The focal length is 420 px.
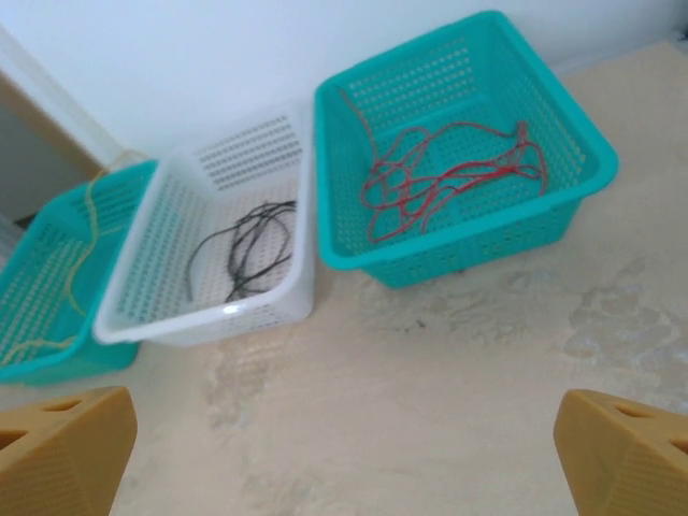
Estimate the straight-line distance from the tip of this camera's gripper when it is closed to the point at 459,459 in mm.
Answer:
305

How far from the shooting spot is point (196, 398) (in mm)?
494

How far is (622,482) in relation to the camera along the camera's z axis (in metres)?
0.073

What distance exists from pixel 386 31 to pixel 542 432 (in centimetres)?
55.0

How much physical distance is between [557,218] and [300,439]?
0.319m

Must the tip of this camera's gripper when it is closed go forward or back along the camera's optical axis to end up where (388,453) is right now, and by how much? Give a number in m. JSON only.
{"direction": "forward", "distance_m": 0.281}

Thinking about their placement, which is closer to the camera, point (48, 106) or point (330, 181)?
point (330, 181)

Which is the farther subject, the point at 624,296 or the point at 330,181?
the point at 330,181

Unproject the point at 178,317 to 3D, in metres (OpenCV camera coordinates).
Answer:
(-0.165, 0.063, 0.429)

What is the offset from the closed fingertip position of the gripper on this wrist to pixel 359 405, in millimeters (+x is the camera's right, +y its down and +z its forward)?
(17, 112, 317)

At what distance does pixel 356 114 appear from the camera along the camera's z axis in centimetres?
62.3

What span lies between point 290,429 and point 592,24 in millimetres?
677

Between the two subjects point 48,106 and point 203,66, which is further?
point 48,106

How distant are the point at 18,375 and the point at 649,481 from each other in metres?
0.621

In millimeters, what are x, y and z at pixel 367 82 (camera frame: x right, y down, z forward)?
(36, -246, 599)

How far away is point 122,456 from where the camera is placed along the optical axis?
0.092 m

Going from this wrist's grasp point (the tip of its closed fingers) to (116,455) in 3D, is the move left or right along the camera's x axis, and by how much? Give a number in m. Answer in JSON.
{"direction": "left", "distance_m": 0.049}

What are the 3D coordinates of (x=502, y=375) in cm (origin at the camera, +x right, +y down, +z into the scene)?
(14.3, 10.7, 37.5)

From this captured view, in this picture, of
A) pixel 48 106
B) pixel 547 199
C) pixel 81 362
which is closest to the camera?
pixel 547 199

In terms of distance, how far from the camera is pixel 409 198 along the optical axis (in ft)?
1.740

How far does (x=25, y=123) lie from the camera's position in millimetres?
736

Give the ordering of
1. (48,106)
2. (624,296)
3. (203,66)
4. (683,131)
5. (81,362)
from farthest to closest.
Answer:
(48,106) → (203,66) → (81,362) → (683,131) → (624,296)

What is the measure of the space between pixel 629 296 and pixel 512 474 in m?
0.187

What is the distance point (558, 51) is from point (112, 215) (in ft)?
2.577

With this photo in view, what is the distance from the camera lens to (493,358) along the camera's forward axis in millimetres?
387

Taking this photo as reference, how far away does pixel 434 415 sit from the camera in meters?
0.378

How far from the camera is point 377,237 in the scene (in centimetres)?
51.8
